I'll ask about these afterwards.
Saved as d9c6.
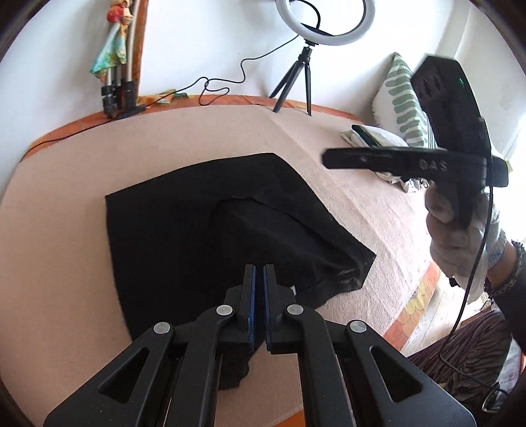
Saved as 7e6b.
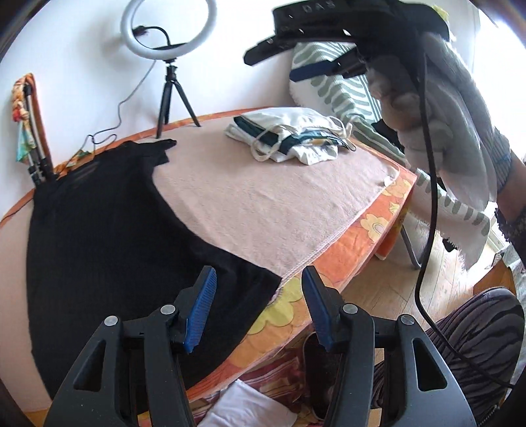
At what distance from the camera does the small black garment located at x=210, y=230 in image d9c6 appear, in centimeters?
19.1 centimetres

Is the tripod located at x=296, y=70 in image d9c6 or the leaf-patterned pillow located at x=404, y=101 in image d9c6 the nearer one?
The tripod

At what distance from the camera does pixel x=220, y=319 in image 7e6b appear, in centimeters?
16.0 centimetres

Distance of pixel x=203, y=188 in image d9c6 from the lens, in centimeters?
22.1 centimetres

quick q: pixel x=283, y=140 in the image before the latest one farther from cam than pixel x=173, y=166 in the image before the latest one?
Yep

